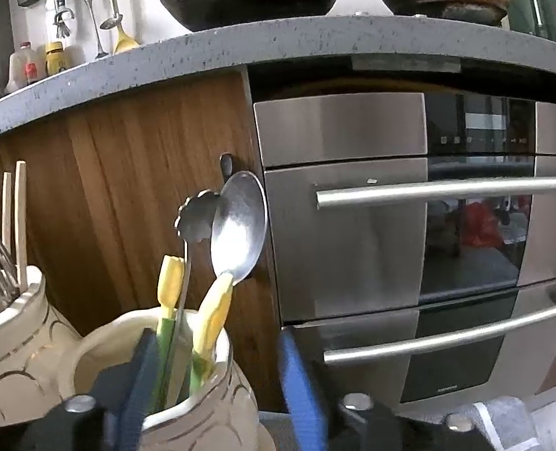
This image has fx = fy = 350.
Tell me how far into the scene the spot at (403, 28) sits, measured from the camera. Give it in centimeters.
31.1 cm
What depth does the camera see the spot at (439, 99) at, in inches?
14.5 in
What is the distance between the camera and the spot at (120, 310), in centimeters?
45.3 cm
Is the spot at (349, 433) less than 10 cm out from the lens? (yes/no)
yes
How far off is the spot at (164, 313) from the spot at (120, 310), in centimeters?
34.3 cm
